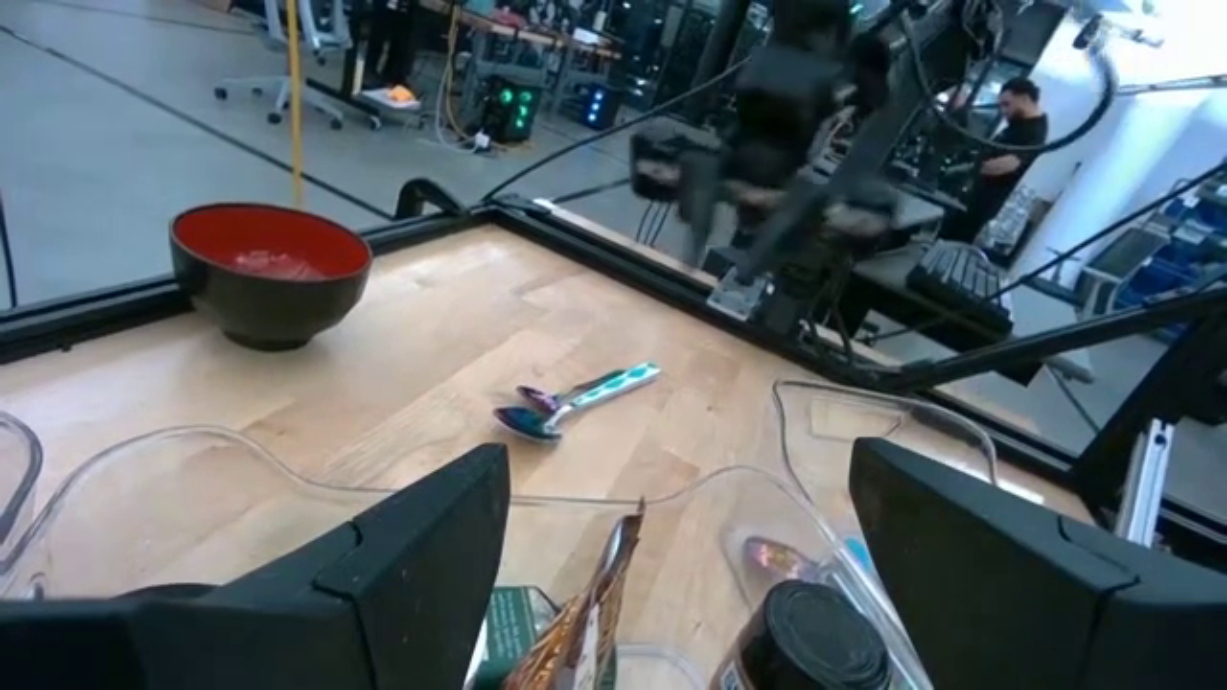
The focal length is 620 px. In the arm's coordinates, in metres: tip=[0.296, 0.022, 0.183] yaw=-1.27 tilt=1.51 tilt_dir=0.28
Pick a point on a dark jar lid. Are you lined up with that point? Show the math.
Dark jar lid: at (815, 633)
Spot straight below the gripper: below the picture
Error right in the picture ≈ 0.087 m
Error up in the picture ≈ 0.053 m
Picture right, in the arm's axes = (cos(yaw), sin(yaw)) = (cos(-1.27), sin(-1.27)) = (0.296, -0.955)
Picture up, in the arm's axes = (-sin(yaw), cos(yaw)) = (0.955, 0.296)
Move = error right × picture right + error up × picture up = 0.087 × (0.296, -0.955) + 0.053 × (0.955, 0.296) = (0.076, -0.067) m
Goal = tip + move = (0.296, 0.022) + (0.076, -0.067) = (0.372, -0.045) m
Distance to move = √(0.076² + (-0.067)²) = 0.101 m
Lined up (within 0.02 m)? 0.101 ≥ 0.02, so no
